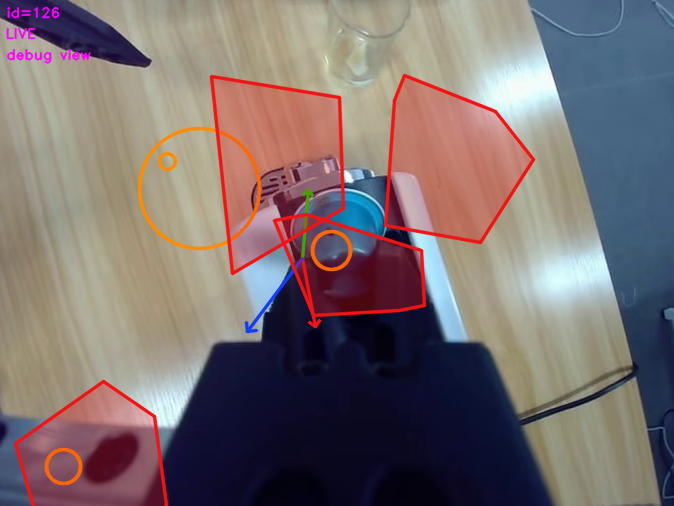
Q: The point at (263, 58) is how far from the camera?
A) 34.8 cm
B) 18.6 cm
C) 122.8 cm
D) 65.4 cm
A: A)
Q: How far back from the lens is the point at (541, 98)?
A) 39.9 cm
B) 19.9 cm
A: A)
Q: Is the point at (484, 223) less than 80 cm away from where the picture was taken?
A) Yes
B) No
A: A)
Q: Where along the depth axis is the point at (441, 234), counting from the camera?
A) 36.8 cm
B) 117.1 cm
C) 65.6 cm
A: A)
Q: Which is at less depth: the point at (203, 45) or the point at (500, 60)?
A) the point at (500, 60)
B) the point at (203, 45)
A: B)
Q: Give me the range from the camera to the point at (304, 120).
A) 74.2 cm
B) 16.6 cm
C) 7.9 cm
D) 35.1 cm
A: D)
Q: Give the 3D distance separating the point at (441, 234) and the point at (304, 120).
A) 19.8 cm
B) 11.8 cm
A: A)
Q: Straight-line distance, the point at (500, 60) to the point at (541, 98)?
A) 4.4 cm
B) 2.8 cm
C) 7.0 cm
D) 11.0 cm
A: C)
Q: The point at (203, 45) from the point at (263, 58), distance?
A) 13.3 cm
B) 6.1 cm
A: B)
